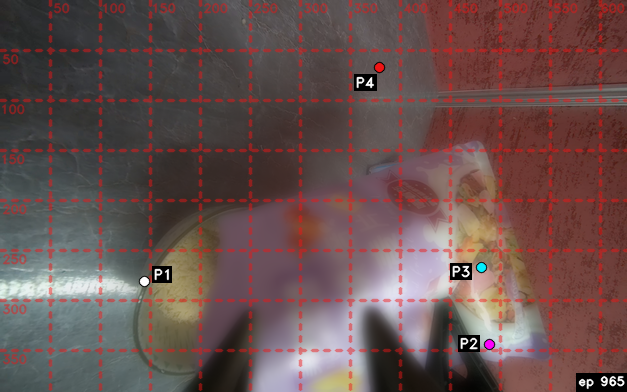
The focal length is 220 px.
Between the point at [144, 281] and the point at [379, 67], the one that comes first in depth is the point at [144, 281].
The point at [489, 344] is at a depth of 0.181 metres.
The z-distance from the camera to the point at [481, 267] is 0.168 metres.
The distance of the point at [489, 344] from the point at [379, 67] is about 0.378 metres.
